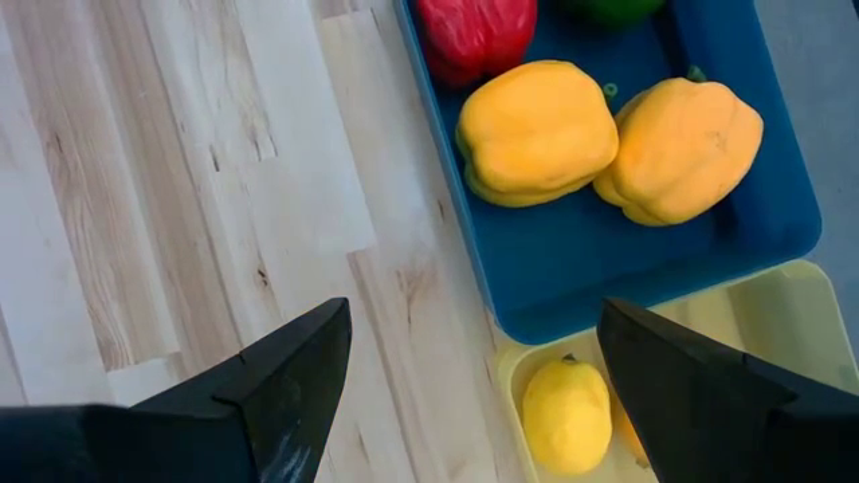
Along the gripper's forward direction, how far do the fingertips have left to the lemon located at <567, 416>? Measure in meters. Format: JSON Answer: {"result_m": 0.093}
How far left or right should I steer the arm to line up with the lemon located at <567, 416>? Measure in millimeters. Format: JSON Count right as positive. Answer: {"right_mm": 60}
